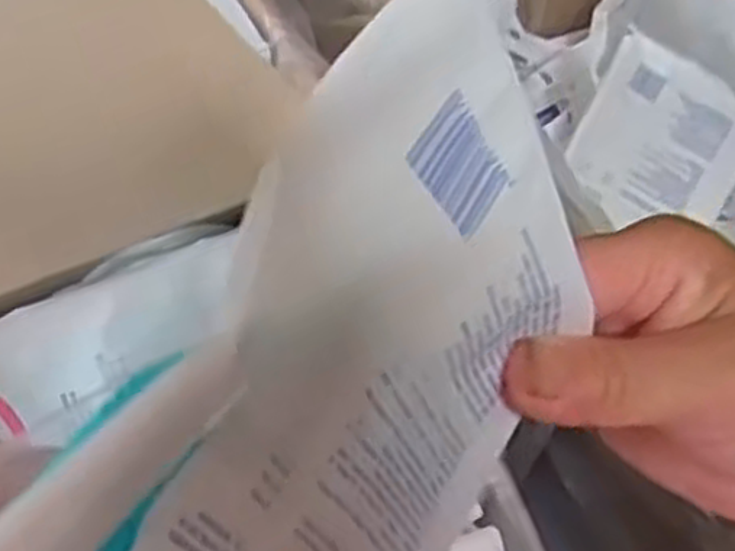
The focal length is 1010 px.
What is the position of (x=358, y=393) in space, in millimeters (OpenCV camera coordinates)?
(-2, 24, 204)

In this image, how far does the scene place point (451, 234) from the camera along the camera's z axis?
204mm

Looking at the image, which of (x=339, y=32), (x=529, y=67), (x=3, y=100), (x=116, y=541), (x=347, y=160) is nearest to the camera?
(x=116, y=541)

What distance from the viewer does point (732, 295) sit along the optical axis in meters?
0.272

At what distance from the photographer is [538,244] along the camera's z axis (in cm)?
22.7

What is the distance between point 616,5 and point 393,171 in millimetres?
808

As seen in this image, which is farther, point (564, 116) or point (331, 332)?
point (564, 116)

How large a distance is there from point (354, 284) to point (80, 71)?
19.1 centimetres

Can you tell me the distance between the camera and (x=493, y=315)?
227 mm

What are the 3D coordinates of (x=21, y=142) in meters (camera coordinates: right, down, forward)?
(-0.113, -0.043, 0.331)

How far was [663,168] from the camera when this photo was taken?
794 mm

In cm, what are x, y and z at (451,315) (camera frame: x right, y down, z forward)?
(1.8, 0.9, 21.9)

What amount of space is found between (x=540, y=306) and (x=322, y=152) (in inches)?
3.24

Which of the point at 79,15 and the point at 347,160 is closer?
the point at 347,160

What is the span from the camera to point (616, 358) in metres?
0.256

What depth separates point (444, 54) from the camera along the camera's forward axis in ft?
0.651

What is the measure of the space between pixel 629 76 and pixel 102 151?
1.741ft

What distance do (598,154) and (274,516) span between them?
0.635m

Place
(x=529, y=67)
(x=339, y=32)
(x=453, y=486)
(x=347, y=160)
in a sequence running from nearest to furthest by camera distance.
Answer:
(x=347, y=160)
(x=453, y=486)
(x=339, y=32)
(x=529, y=67)

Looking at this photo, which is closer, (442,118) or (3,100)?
(442,118)

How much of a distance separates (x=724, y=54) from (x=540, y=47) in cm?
16.0

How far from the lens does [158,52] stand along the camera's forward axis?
34.4cm

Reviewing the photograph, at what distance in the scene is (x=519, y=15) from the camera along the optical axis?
0.918m
